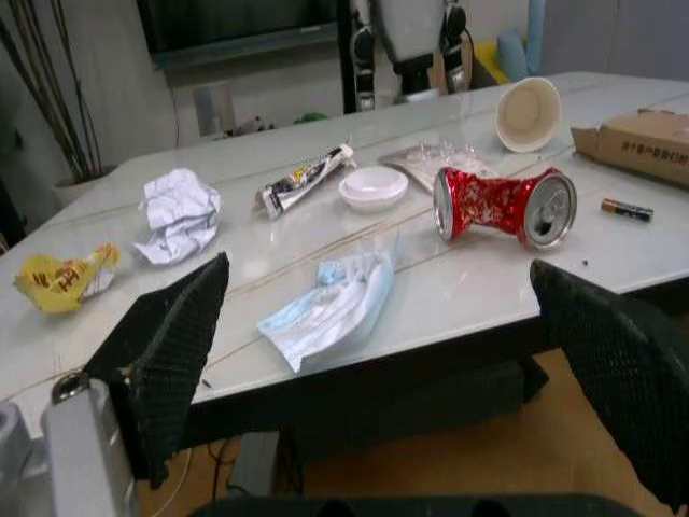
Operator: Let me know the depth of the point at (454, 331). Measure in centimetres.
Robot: Around 27.0 centimetres
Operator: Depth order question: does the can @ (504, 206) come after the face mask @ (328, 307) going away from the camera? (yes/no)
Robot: Yes
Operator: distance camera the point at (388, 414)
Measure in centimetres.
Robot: Around 112.2 centimetres
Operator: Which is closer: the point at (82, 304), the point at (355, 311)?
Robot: The point at (355, 311)
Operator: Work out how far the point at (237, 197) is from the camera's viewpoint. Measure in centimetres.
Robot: Around 56.8 centimetres
